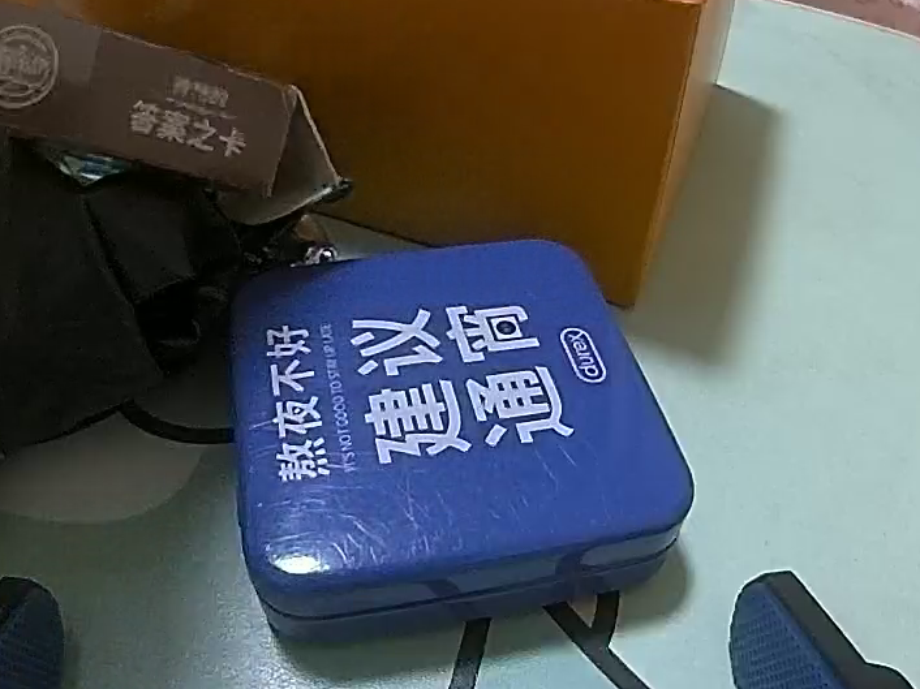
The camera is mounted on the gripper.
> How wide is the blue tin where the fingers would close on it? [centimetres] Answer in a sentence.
I'd put it at 6.2 cm.
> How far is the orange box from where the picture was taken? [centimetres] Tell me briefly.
13.5 cm.
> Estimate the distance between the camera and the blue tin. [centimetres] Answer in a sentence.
The blue tin sits about 11.2 cm away.
